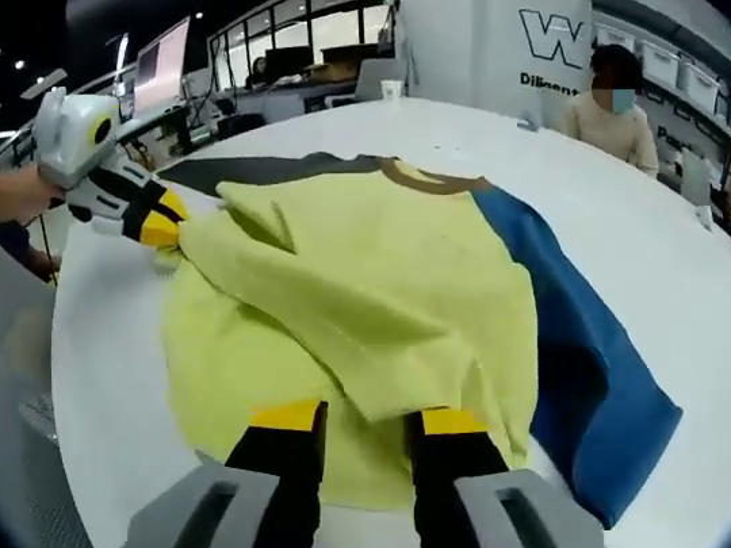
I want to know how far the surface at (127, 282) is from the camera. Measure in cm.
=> Maybe 21.0 centimetres.
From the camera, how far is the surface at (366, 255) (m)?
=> About 0.220 metres.
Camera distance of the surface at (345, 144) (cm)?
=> I'd say 46.2 centimetres.
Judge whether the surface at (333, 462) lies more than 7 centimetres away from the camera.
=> yes
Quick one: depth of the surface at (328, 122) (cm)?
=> 61.4 centimetres, roughly.
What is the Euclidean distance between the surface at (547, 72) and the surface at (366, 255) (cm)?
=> Estimated: 264.9 centimetres.
